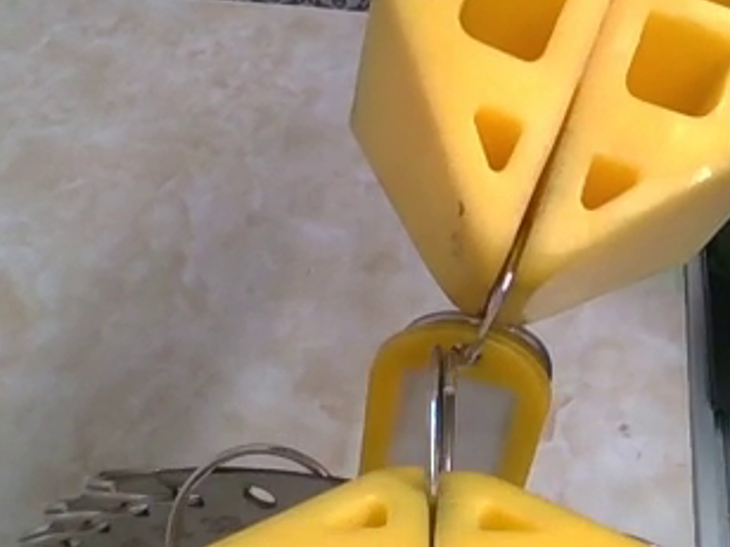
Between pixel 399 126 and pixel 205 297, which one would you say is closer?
pixel 399 126

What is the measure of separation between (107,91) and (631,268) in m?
0.615

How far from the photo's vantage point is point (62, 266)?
54.9 cm

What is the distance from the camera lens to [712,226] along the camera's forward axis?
109mm

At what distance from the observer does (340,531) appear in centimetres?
8.1

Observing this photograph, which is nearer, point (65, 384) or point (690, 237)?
point (690, 237)

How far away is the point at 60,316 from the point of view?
522mm

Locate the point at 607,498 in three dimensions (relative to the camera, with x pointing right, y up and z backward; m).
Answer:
(0.110, -0.101, -0.427)

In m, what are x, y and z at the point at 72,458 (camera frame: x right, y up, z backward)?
(-0.138, -0.086, -0.460)

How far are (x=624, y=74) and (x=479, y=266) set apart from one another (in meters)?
0.025

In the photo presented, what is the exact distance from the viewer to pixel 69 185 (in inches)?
23.55

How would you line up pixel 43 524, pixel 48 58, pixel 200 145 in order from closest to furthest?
pixel 43 524 → pixel 200 145 → pixel 48 58

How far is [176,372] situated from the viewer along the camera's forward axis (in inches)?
19.34

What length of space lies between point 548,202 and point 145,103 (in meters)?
0.598

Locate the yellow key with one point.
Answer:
[501,410]

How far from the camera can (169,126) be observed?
63.6cm

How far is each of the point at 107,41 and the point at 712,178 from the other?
0.686 m

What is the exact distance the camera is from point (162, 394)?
48.2 centimetres
